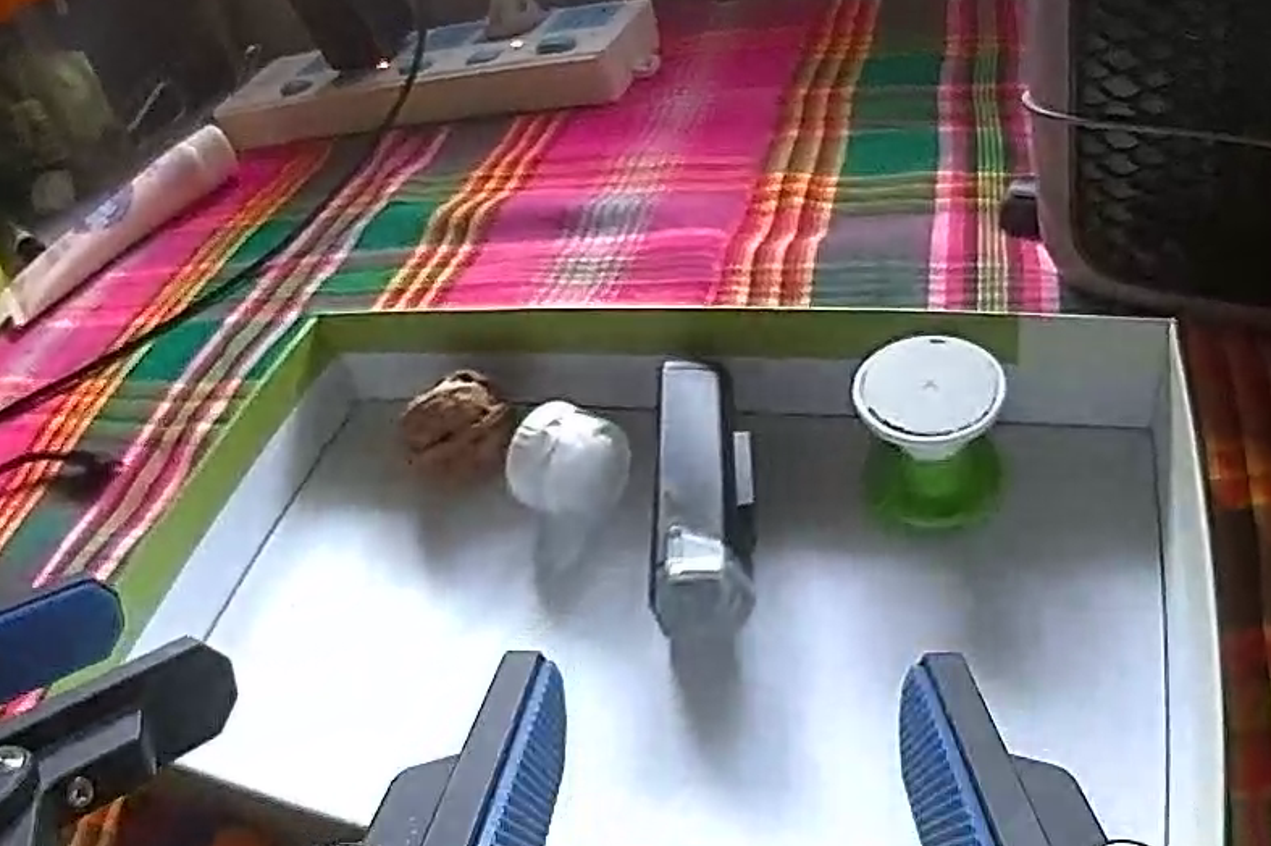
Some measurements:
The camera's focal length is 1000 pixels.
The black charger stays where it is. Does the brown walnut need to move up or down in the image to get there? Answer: up
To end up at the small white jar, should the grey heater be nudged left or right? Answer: left
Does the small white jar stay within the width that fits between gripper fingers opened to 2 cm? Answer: nope
